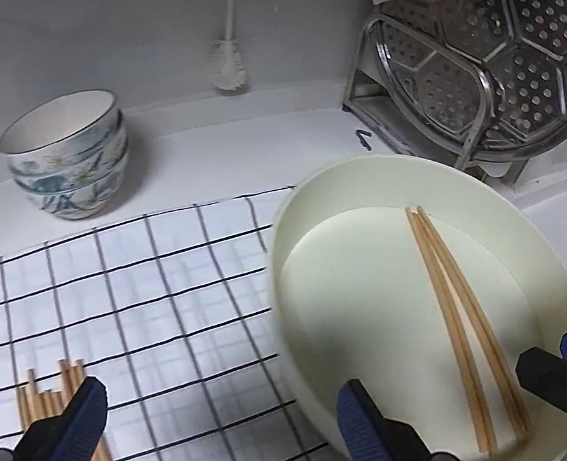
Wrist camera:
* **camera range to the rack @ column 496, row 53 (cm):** 34.5
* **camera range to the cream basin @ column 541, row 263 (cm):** 32.4
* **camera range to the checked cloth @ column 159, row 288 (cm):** 31.0
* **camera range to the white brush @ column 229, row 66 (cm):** 43.5
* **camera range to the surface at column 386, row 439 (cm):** 8.2
